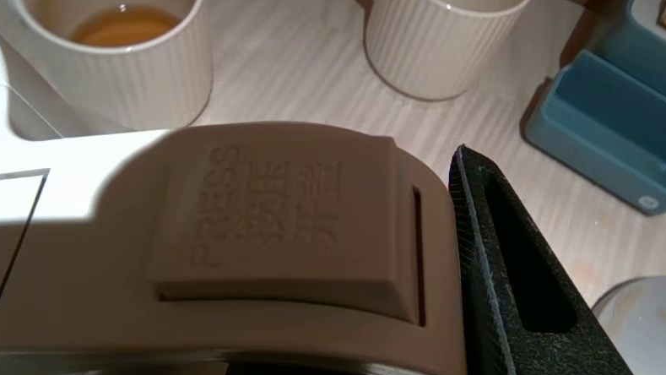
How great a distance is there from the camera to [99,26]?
33.8 cm

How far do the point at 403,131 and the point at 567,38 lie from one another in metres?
0.178

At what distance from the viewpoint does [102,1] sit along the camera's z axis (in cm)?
33.0

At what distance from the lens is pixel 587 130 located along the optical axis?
1.282 feet

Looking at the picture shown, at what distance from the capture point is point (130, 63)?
0.273m

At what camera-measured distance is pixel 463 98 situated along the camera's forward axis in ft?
1.311

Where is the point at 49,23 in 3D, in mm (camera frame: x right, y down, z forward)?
(-156, -90, 305)

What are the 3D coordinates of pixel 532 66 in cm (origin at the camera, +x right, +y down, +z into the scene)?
(15.7, -9.6, 42.2)

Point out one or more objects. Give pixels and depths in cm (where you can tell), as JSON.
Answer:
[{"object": "little reddish-brown tea", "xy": [122, 27], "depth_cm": 34.3}, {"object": "angular handle", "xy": [292, 240]}]

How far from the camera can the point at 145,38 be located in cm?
34.1

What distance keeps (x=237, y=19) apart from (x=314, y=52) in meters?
0.061

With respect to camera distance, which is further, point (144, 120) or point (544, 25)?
point (544, 25)

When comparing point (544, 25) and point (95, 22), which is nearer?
point (95, 22)

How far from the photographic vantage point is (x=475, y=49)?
0.343 meters

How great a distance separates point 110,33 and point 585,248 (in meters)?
0.338

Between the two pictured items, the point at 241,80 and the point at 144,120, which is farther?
the point at 241,80

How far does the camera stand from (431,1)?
311mm

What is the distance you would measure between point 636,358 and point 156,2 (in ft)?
1.193
